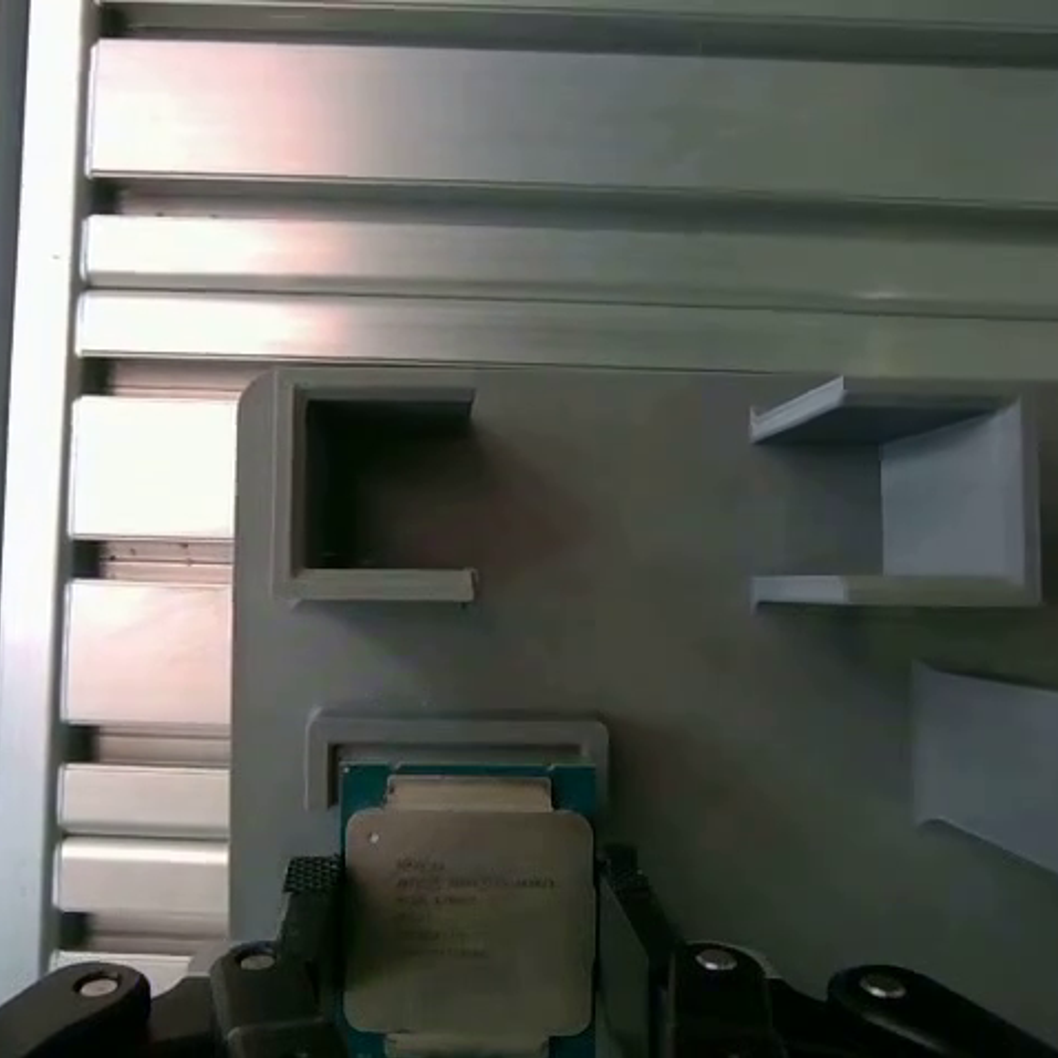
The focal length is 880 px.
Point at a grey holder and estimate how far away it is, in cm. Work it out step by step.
Location: (957, 452)
Endpoints: (895, 381), (895, 605)
Size in the image = 605 - 381 = 224 px
Real size ≈ 3.7 cm
Depth = focal length × real size / size in the image = 880 × 3.7 / 224 = 14.5 cm
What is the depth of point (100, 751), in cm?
19.2
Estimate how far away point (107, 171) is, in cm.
19.3
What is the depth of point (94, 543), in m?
0.195
